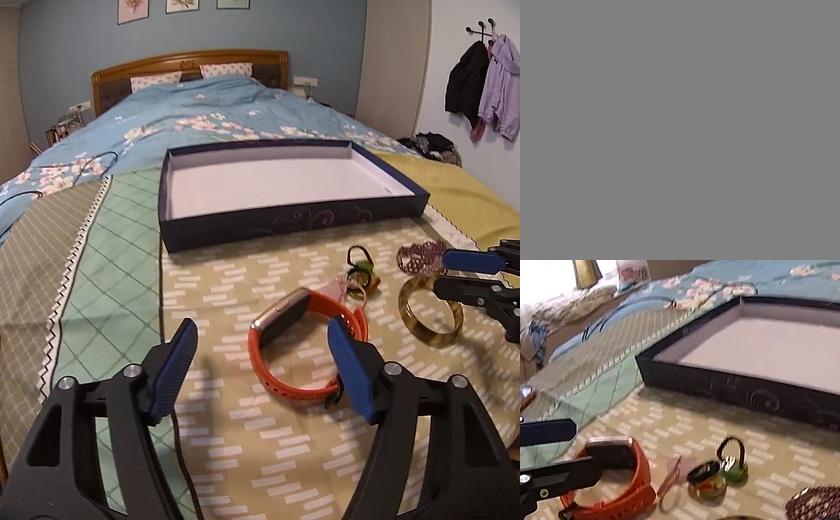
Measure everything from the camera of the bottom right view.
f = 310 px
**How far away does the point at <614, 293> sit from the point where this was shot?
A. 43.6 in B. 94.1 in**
B.

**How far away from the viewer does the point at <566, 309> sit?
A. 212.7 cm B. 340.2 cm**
A.

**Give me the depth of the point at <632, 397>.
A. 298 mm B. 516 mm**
A.

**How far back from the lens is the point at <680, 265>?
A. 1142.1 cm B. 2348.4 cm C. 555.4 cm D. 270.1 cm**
D.

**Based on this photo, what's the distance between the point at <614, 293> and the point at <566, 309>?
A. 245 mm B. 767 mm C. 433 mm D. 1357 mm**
C.

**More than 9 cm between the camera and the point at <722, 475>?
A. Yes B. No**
A.

